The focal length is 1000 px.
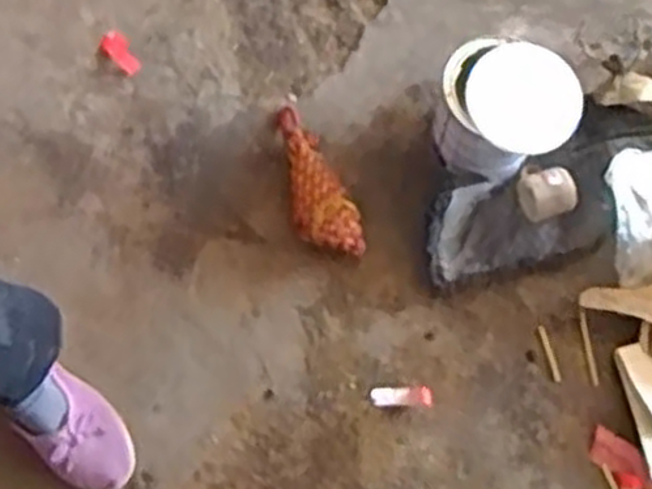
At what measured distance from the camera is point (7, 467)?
114.6 centimetres

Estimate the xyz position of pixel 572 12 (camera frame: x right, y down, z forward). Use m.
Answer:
(0.332, -0.311, 1.318)

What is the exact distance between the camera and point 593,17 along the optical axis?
1303mm

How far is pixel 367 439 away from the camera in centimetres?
115.9

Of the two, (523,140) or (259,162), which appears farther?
(259,162)

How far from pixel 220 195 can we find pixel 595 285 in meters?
0.47

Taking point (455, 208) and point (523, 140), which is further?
point (455, 208)

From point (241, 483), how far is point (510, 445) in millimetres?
314

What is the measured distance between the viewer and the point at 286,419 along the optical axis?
1.17 meters

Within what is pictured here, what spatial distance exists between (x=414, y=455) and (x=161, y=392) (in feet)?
0.99

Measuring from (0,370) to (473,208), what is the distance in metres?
0.58

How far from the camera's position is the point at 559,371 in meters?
1.19

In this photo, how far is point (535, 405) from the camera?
1177 mm

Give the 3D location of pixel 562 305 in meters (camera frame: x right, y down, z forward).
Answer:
(0.289, 0.074, 1.208)

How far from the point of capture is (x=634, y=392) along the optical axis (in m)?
1.14

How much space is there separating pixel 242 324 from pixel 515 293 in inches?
13.06

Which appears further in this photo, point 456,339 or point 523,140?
point 456,339

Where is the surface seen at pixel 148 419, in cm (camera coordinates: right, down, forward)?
(-20.4, 20.1, 116.6)

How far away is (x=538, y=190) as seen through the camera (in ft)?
3.92

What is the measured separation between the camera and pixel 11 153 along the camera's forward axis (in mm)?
1253

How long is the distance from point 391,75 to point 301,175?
198mm
